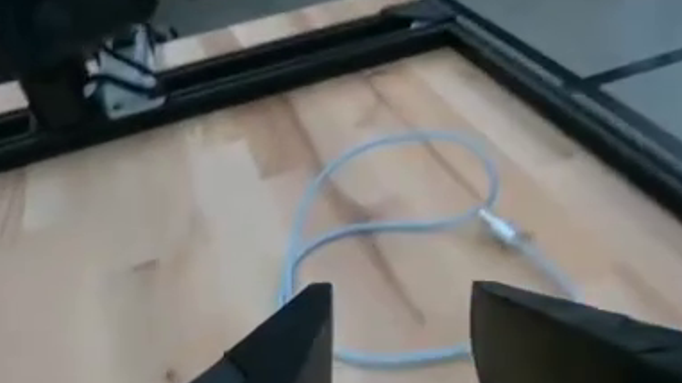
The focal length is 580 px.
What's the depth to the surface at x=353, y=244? approx. 15.0 in
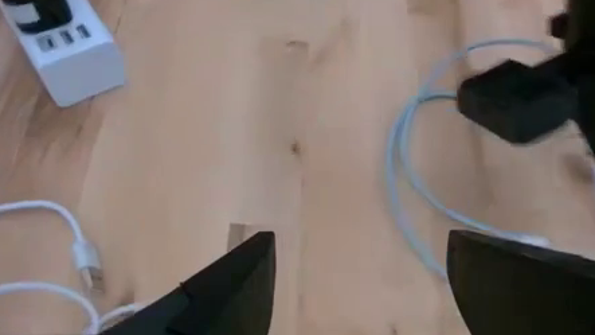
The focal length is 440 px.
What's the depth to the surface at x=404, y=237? approx. 11.1 in
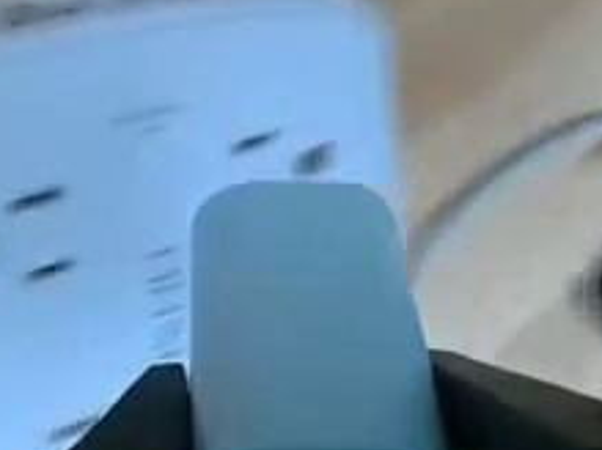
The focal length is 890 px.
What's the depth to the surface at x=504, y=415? approx. 3.1 in
